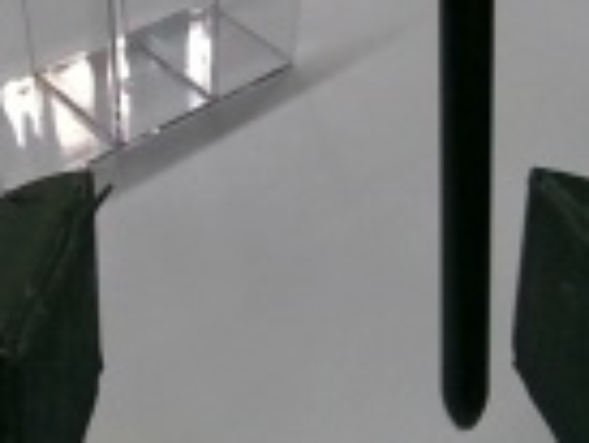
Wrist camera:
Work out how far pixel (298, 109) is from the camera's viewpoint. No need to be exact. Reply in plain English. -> The depth is 0.34 m.
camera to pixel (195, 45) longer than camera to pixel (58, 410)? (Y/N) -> Y
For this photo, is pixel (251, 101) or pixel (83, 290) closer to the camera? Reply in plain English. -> The closer one is pixel (83, 290).
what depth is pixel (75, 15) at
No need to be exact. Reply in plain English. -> The camera is 0.27 m from pixel (75, 15).
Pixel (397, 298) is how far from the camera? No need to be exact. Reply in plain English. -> Around 0.28 m.
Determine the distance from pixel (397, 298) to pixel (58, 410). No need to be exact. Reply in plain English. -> Close to 0.20 m.
